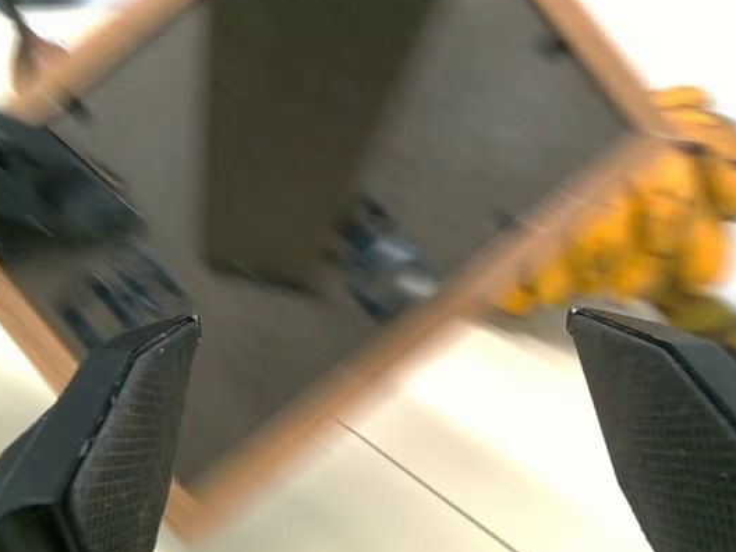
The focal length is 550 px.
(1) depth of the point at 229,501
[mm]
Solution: 166 mm.
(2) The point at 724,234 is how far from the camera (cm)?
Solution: Around 44.8 cm.
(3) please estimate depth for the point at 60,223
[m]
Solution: I'd estimate 0.148 m.
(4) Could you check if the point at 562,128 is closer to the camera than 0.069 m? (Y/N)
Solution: N
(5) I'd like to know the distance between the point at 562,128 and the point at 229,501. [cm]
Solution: I'd say 15.6 cm.
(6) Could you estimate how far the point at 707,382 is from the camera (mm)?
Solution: Approximately 71 mm.
